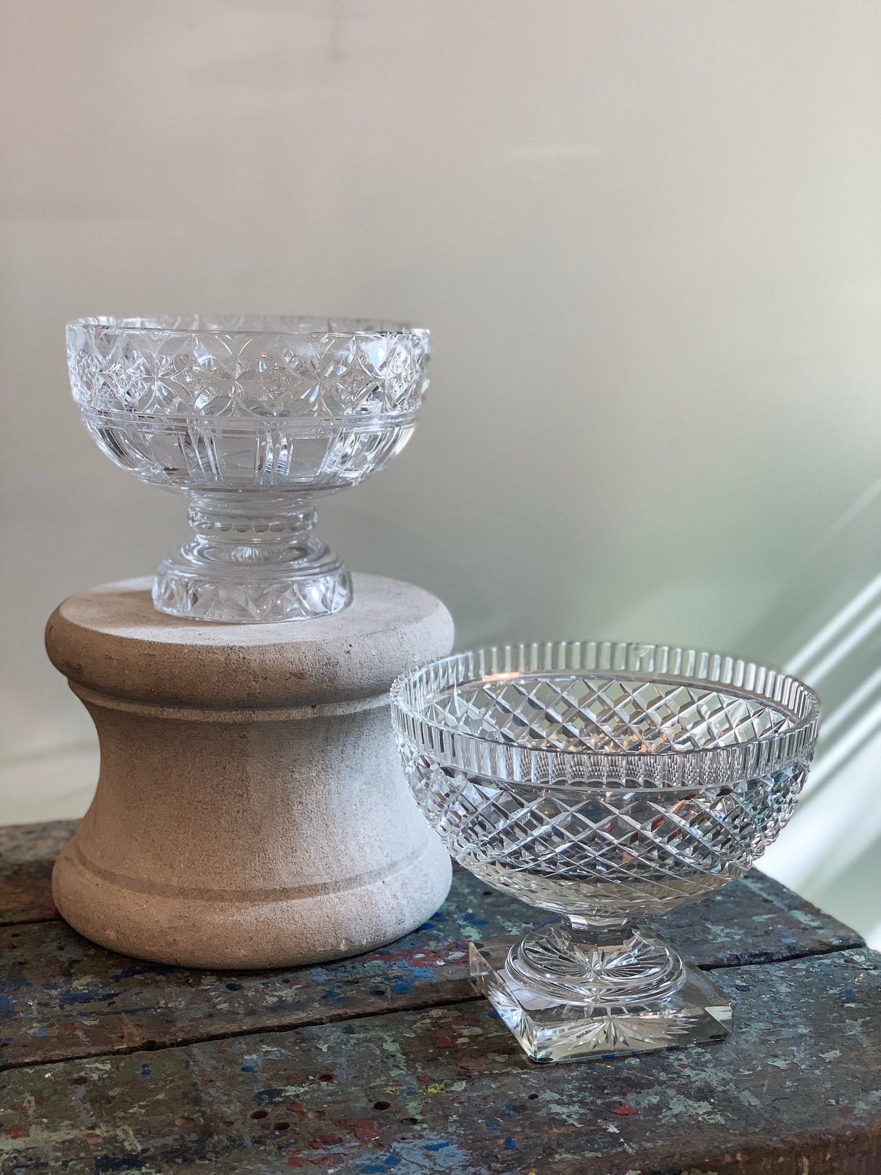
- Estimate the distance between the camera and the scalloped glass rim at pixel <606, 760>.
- Around 37.5in.
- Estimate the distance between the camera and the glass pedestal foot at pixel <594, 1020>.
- Around 37.3in.
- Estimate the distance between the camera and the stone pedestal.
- Around 40.3in.
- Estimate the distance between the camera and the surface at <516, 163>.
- Around 53.7in.
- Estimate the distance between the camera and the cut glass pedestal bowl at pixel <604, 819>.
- Around 35.6in.
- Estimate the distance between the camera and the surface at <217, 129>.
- Around 50.8in.
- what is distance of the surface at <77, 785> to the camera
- Maybe 54.2in.
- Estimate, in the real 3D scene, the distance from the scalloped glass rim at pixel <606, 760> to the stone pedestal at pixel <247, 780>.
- 8.1in
